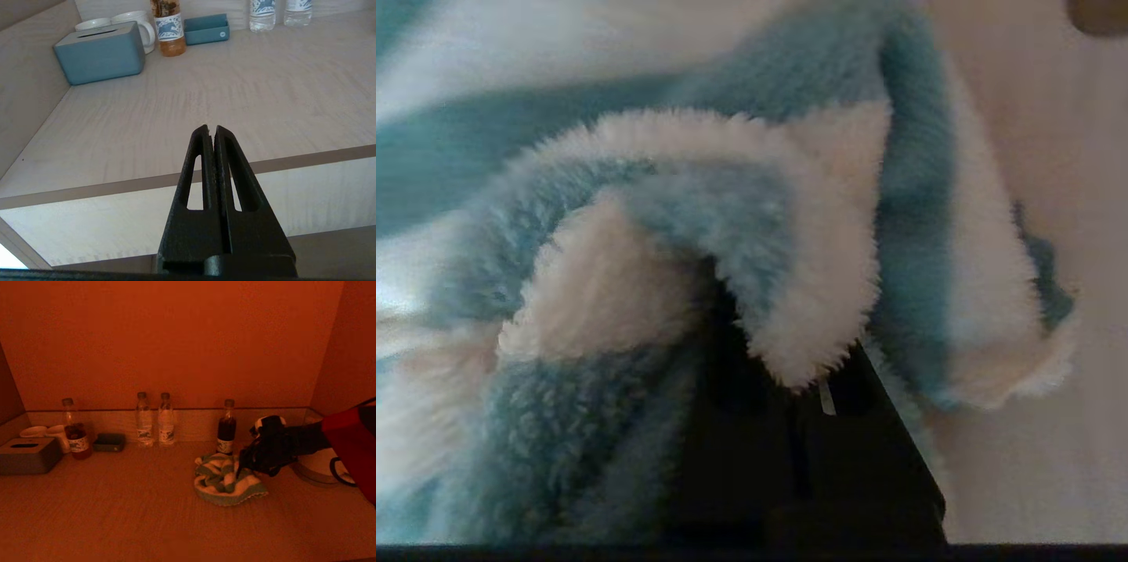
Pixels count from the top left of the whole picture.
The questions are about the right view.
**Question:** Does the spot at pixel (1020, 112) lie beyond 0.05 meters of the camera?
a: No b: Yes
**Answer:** b

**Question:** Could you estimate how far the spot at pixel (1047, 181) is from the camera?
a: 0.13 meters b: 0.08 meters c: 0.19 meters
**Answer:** a

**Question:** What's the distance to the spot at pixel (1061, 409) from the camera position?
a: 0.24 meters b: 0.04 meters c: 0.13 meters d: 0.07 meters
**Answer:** c

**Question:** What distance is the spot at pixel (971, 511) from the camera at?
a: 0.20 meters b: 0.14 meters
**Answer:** b

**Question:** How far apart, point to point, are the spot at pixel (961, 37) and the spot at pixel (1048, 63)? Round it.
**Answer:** 0.02 meters

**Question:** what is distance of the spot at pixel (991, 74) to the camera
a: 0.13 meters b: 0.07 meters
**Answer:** a

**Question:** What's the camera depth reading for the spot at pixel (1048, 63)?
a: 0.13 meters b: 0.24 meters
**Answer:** a

